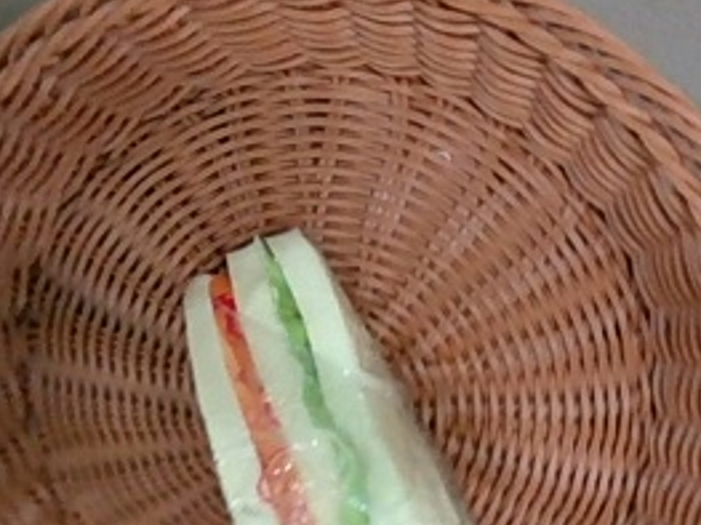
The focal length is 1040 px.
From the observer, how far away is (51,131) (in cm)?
33.2

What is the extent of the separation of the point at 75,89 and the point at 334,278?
3.81 inches

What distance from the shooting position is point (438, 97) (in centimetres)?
33.1

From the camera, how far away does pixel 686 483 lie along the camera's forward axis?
1.045 ft

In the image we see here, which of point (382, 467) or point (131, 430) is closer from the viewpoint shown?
point (382, 467)

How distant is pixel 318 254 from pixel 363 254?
0.015 meters

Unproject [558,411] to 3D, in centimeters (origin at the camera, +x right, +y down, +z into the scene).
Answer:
(6.9, 4.9, 33.6)

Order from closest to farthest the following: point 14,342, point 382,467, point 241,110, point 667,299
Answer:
point 382,467, point 667,299, point 241,110, point 14,342

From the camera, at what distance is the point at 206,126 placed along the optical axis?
0.343 meters

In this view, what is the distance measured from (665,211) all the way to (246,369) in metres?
0.130

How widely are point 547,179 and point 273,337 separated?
0.332 ft

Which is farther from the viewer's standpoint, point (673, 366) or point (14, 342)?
point (14, 342)

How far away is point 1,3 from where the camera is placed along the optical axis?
0.360 meters

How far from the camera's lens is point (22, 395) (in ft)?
1.216

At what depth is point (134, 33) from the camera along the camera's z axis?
30.9cm

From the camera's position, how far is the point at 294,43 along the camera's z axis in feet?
1.067

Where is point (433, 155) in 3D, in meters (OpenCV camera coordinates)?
(0.027, -0.033, 0.332)

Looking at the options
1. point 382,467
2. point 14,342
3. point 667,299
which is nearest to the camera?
point 382,467

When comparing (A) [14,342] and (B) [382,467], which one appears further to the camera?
(A) [14,342]

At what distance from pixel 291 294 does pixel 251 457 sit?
0.169ft

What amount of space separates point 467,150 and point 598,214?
0.047 meters

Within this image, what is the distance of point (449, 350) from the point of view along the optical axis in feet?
1.108

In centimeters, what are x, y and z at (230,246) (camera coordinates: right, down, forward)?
(-3.9, -0.5, 34.5)
